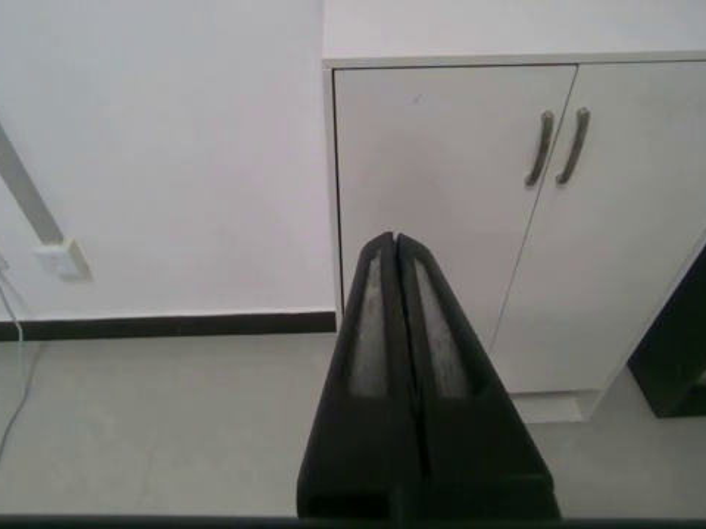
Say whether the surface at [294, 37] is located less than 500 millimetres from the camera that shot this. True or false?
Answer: false
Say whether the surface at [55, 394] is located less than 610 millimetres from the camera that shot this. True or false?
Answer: false
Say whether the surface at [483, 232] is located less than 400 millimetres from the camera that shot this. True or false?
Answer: false
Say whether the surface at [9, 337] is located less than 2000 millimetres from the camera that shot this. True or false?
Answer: true
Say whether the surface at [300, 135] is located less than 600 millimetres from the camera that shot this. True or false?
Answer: false
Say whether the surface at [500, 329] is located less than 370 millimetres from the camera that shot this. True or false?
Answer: false
